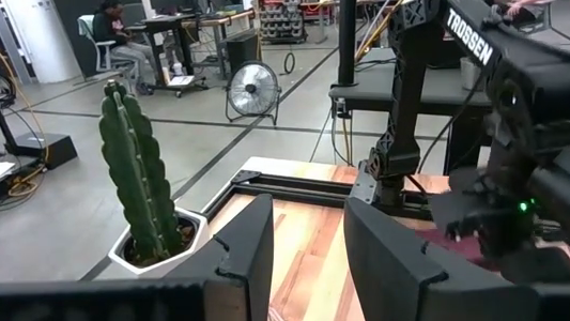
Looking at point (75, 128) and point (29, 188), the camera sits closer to point (29, 188).
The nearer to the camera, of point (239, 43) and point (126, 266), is point (126, 266).
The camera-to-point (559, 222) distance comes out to 31 cm.
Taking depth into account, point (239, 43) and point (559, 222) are 411 cm apart.
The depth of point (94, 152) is 313 cm.
